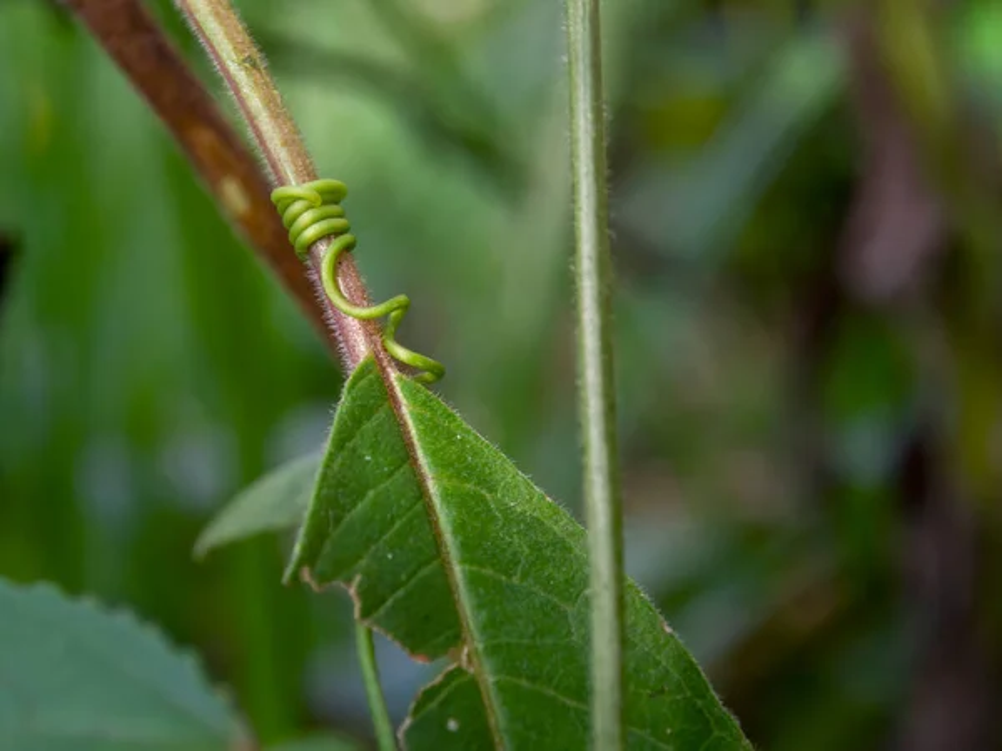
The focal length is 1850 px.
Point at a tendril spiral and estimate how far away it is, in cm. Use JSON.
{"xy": [331, 222], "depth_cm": 17.7}
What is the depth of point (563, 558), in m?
0.176
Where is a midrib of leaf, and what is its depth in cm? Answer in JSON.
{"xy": [446, 554], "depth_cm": 17.5}
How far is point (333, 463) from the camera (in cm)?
17.0
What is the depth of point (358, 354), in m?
0.175
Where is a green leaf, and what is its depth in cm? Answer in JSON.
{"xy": [264, 504], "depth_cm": 20.8}
